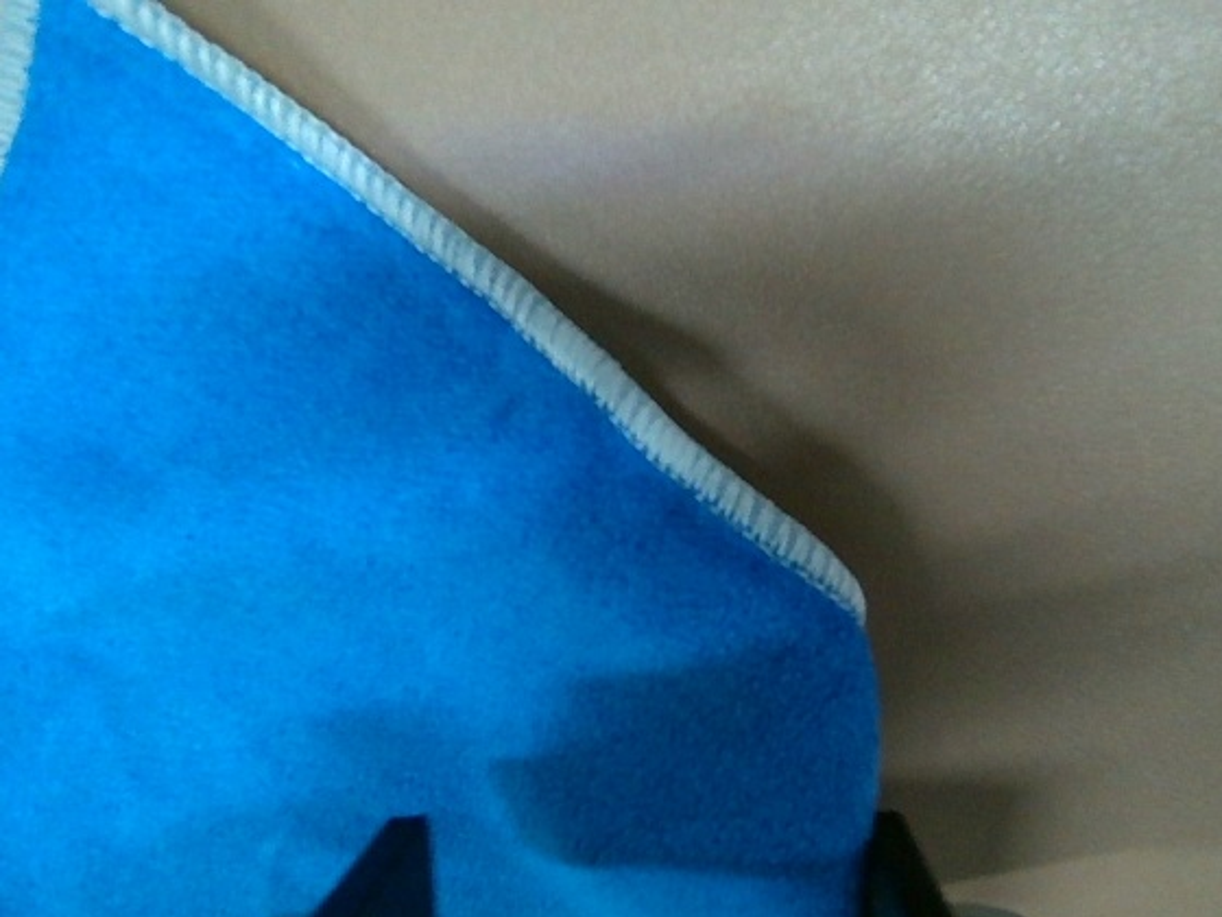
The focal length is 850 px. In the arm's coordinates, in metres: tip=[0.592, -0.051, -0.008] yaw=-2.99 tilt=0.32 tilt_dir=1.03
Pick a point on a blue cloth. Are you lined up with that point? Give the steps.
Blue cloth: at (345, 568)
Spot straight below the gripper: (647, 834)
Error right in the image ≈ -0.050 m
Error up in the image ≈ 0.055 m
Image right, in the arm's axes = (cos(yaw), sin(yaw)) = (cos(-2.99), sin(-2.99)) = (-0.989, -0.151)
Image up, in the arm's axes = (-sin(yaw), cos(yaw)) = (0.151, -0.989)
Move = error right × image right + error up × image up = -0.050 × (-0.989, -0.151) + 0.055 × (0.151, -0.989) = (0.058, -0.047) m
New position = tip + move = (0.592, -0.051) + (0.058, -0.047) = (0.650, -0.098) m
Distance to move = √(0.058² + (-0.047)²) = 0.075 m
Lined up (within 0.02 m)? 0.075 ≥ 0.02, so no
